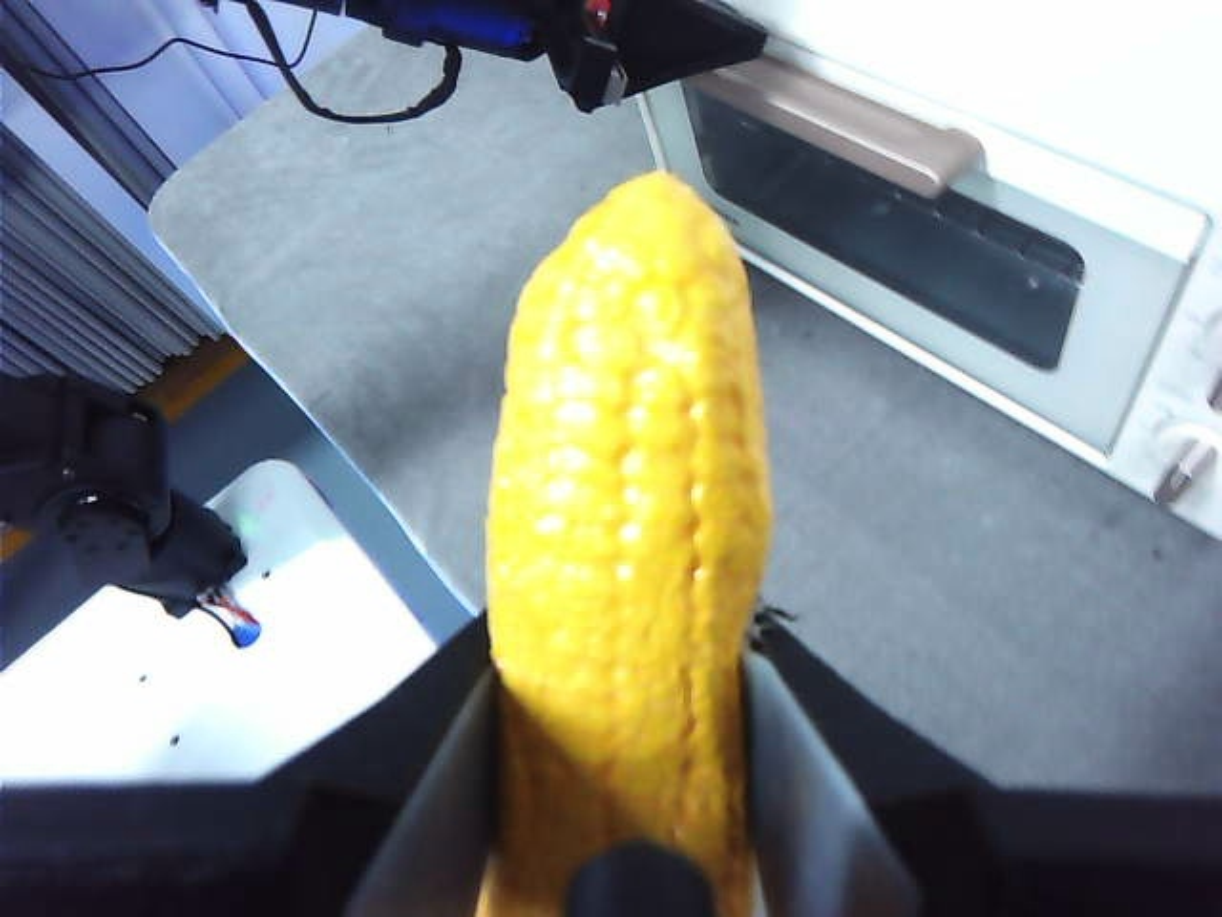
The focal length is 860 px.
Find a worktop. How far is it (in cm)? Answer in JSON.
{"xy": [917, 575], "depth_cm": 43.6}
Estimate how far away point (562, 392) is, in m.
0.099
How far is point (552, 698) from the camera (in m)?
0.099
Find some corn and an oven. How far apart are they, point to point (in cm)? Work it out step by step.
Corn: pixel (629, 554), depth ≈ 9.6 cm
Oven: pixel (993, 251), depth ≈ 35.6 cm
Difference in the image plane ≈ 17.9 cm
Depth difference = 35.6 - 9.6 = 26.0 cm
Total distance = √(difference in the image plane² + depth difference²) = √(17.9² + 26.0²) = 31.6 cm
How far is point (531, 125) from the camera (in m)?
0.680
